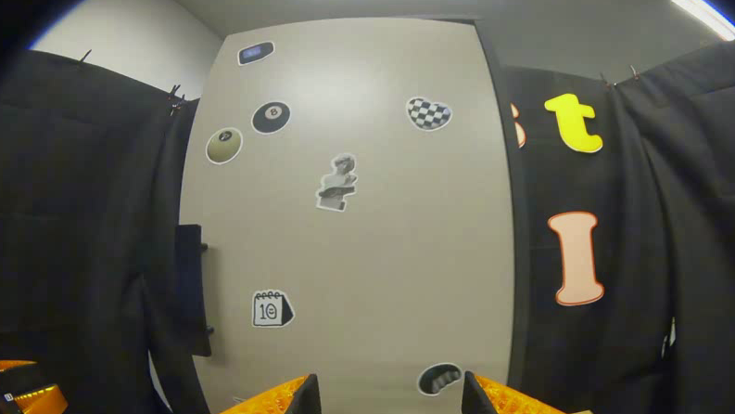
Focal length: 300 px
I want to know how far the spot at pixel (572, 90) is from the spot at pixel (605, 197). Report lengths in cm. Round it. Say it as you would aloud. forty-eight centimetres
What distance is the spot at pixel (575, 238) from the camera at? Report lengths in cm. Round it. Say it as you would aloud. sixty-six centimetres
Need depth of the spot at pixel (613, 347) from the camera. Report lengths in cm. Round it. Say it as you would aloud. fifty-three centimetres
Find the distance between the spot at pixel (526, 370) and the spot at pixel (594, 357). Report lengths in cm. Round it. Say it as you would aloud. twenty-two centimetres
Report the depth value at the spot at pixel (605, 197). Report lengths in cm. Round it. Say it as you would aloud. sixty-eight centimetres
Depth of the spot at pixel (572, 90) from the viewer? Report lengths in cm. Round it. Say it as you would aloud. eighty-two centimetres
Depth of the spot at pixel (526, 370) from the viewer? Report lengths in cm. Round it. Say it as you would aloud. fifty-nine centimetres
